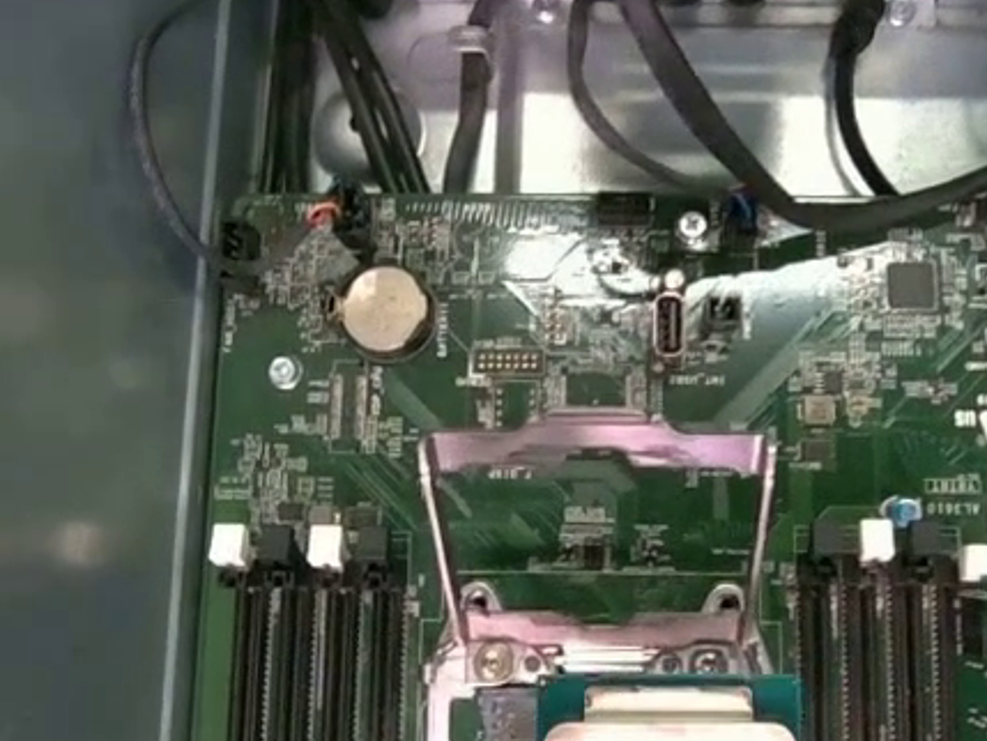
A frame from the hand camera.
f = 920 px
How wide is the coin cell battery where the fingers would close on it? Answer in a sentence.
I'd estimate 2.3 centimetres.
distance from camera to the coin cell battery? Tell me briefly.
20.8 centimetres.
